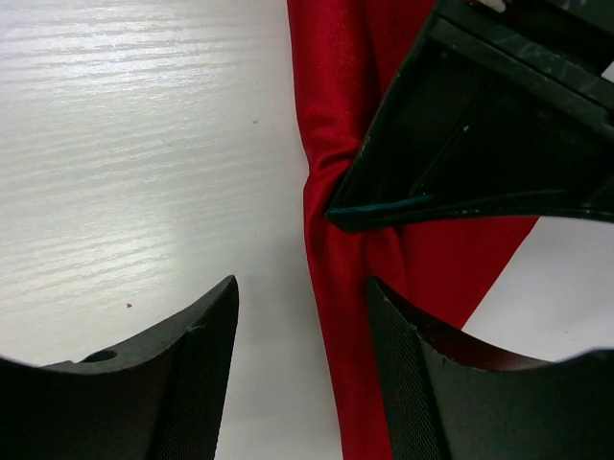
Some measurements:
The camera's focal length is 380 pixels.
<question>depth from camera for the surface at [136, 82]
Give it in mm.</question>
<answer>150 millimetres</answer>
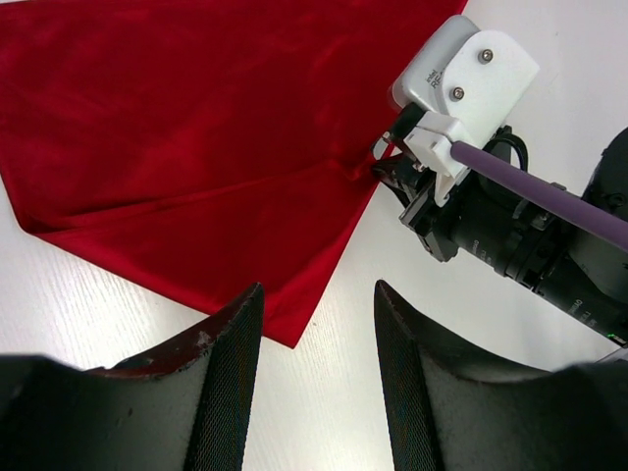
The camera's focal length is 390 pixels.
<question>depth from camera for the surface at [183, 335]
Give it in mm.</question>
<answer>94 millimetres</answer>
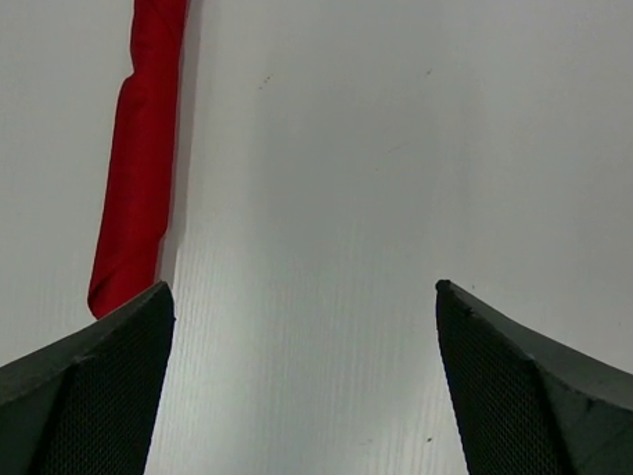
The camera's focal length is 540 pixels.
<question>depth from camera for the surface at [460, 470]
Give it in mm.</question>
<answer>333 millimetres</answer>
